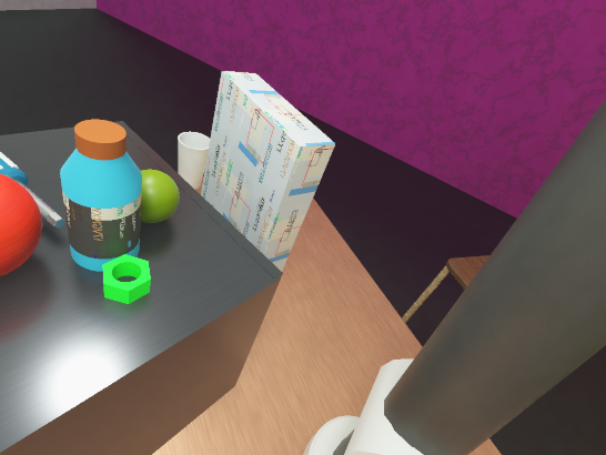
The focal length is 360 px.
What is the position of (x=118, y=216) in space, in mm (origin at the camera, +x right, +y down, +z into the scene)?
(-134, -8, 259)

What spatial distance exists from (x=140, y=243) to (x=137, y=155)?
0.14m

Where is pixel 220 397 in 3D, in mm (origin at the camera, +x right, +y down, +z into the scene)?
(-108, 223, 464)

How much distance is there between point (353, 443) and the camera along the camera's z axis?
32.2 cm

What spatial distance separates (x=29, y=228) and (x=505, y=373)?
324 mm

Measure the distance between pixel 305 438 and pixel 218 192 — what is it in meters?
0.38

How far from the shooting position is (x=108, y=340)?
249mm

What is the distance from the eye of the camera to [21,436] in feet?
0.64

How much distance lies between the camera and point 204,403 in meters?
0.43

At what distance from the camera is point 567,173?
0.18 meters

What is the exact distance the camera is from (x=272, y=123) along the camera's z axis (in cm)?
43.8

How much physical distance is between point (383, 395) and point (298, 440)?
0.18 metres

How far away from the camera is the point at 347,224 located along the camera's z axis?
228.1cm

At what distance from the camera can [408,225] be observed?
2.50 m

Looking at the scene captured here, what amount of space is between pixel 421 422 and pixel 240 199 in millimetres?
371

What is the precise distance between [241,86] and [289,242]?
0.752 feet

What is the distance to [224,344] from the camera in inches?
13.57

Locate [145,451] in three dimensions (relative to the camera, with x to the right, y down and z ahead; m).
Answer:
(-0.166, 0.236, 0.374)
